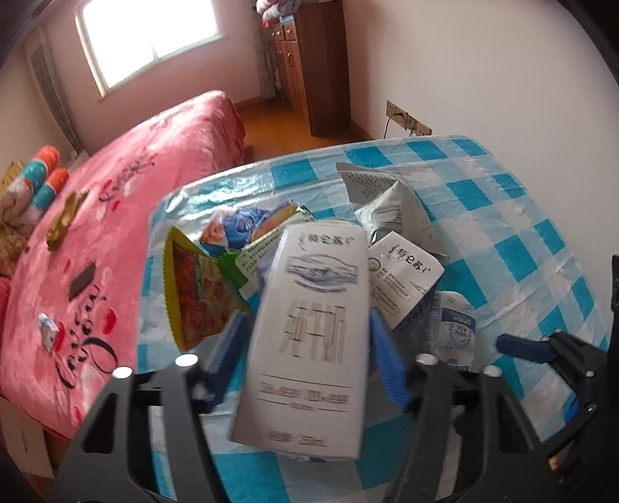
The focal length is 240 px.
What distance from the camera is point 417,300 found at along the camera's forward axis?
14.3cm

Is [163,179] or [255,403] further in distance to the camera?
[163,179]

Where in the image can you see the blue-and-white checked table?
(515, 248)

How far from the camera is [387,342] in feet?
0.289

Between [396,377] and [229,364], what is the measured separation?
6.3 centimetres

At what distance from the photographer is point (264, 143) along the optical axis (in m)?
1.511

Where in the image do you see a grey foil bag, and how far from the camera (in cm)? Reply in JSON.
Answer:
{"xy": [383, 194], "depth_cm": 22.7}

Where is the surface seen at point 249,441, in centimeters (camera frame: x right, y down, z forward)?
(-2.2, 7.4, 6.9)

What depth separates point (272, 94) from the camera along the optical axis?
6.569 ft

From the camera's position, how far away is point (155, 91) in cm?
161.4

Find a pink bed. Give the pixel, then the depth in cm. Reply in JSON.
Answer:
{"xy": [116, 217], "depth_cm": 51.2}

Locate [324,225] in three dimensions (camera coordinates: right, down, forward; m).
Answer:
(0.012, -0.018, 0.152)

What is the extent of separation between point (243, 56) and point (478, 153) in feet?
7.828

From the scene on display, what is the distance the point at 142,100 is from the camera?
1.618 metres

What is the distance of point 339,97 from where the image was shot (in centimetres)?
131.8

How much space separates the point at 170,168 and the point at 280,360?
0.674 meters

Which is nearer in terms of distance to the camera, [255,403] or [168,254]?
[255,403]

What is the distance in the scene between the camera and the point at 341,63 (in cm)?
112.5

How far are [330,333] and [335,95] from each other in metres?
1.617

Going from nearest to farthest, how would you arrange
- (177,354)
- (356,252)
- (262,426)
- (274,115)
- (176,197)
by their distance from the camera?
(262,426) < (356,252) < (177,354) < (176,197) < (274,115)

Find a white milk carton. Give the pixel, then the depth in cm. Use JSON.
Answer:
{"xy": [310, 321], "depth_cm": 10.7}
